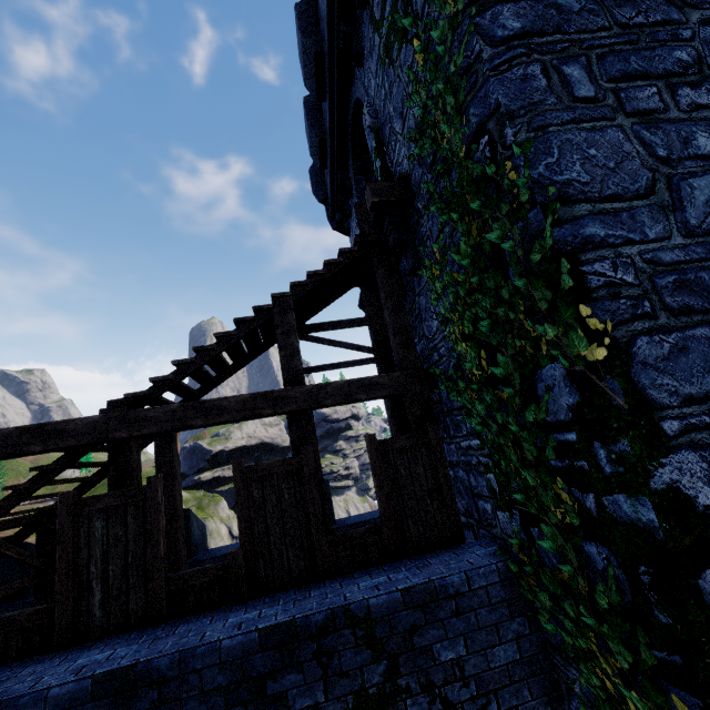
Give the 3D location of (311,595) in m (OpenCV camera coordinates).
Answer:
(-0.52, 2.84, 4.20)

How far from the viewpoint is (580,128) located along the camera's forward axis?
3088mm

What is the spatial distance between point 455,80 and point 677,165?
222 cm

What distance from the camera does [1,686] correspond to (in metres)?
3.45

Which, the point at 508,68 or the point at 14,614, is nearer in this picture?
the point at 508,68

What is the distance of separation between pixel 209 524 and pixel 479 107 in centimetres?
6785

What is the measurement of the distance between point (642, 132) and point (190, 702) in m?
6.62

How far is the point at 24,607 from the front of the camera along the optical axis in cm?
648

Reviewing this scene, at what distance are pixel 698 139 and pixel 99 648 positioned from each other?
7780 mm

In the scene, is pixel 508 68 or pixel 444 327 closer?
pixel 508 68

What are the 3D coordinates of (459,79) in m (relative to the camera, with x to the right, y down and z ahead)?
(1.08, -2.83, 3.65)

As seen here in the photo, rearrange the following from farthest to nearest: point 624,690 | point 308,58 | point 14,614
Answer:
point 308,58 > point 14,614 > point 624,690

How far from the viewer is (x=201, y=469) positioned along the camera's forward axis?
233 ft

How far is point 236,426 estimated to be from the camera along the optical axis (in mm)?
79625

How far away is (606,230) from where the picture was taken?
282 cm

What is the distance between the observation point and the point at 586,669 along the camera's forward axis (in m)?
2.98

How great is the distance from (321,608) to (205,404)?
121 inches

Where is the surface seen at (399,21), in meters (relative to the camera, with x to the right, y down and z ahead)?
(0.59, -4.41, 4.70)

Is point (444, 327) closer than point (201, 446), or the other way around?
point (444, 327)

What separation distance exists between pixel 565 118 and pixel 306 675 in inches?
226

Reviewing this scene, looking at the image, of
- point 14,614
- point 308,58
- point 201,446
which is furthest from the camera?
point 201,446

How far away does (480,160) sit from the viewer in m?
3.54

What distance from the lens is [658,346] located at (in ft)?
8.46
